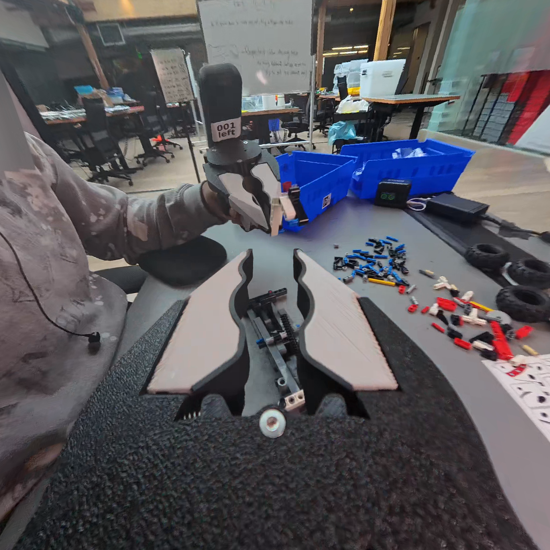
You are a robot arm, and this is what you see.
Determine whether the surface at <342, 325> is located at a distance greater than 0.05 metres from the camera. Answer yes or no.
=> Yes
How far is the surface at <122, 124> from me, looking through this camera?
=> 364.5 centimetres
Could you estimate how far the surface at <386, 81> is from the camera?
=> 355.6 centimetres
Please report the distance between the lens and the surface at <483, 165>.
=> 302.0 centimetres
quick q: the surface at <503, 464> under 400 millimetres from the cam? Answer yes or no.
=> Yes
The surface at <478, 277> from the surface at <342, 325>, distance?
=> 42.2 centimetres
